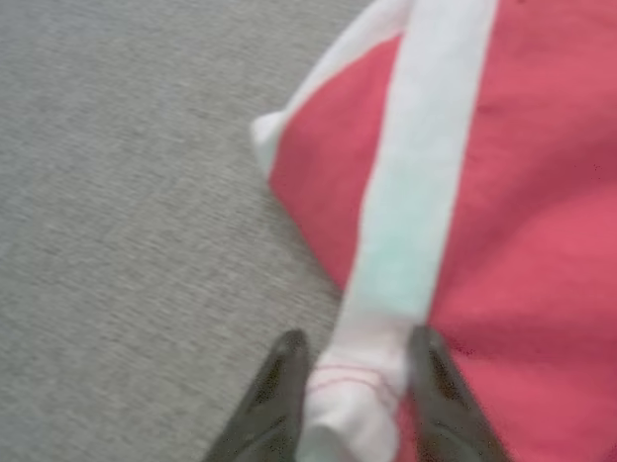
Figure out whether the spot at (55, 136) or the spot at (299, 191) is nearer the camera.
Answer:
spot at (299, 191)
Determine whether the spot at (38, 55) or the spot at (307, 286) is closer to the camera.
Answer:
spot at (307, 286)
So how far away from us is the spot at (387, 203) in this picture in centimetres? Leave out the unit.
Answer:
11.4
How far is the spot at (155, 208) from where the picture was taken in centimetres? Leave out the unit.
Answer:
13.2
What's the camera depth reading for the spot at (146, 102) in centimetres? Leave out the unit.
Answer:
15.9
